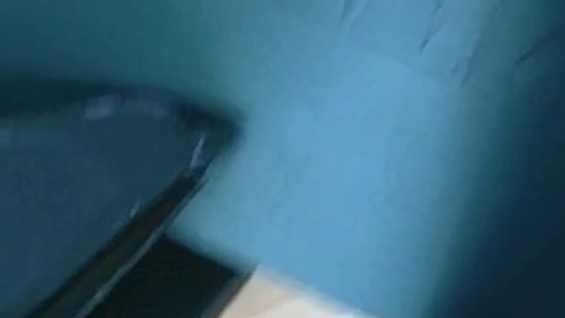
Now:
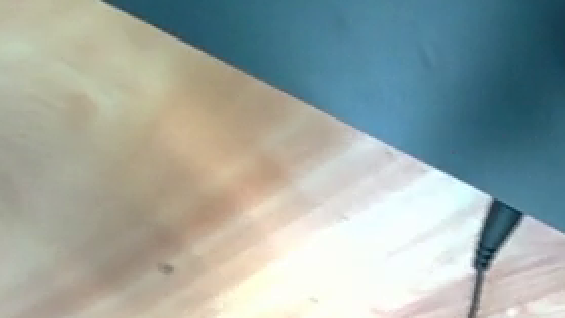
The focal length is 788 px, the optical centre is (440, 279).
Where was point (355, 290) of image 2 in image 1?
out of view
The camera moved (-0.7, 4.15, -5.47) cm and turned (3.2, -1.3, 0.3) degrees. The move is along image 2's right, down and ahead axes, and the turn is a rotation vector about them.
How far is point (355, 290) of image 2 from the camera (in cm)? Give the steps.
Match in image 1: out of view, so can't triangulate
Estimated depth ≈ 23.5 cm
